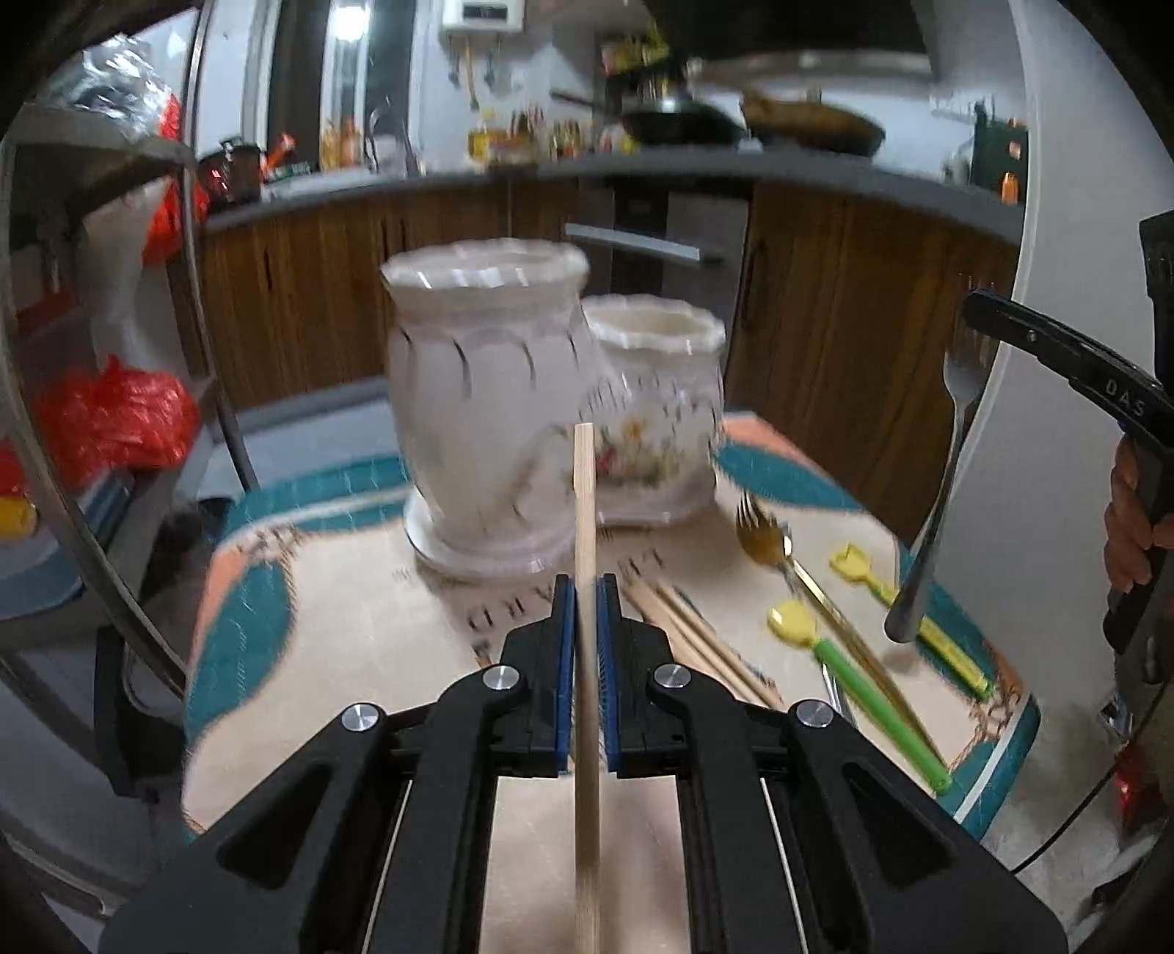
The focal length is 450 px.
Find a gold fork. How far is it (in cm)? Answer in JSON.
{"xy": [760, 534], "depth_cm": 25.0}
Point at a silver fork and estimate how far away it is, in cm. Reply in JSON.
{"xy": [907, 614], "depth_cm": 16.4}
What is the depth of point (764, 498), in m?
0.30
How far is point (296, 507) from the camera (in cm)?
24.4
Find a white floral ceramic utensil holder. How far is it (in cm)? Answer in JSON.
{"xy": [658, 402], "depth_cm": 20.4}
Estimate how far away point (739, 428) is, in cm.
37.3
